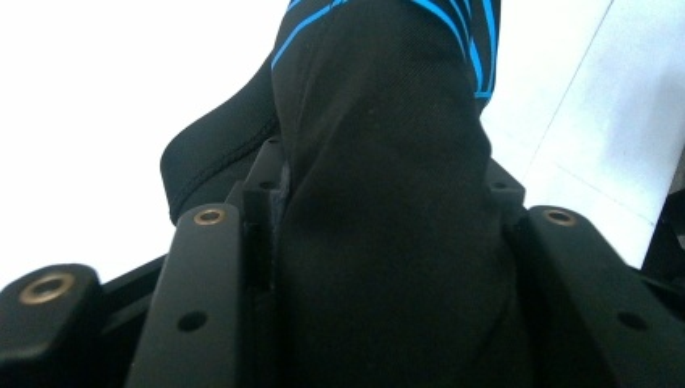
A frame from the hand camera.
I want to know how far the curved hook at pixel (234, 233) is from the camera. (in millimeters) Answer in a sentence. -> This photo doesn't show any curved hook.
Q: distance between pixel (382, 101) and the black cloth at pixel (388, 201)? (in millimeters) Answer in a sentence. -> The segment joining pixel (382, 101) and the black cloth at pixel (388, 201) has a length of 25 mm.
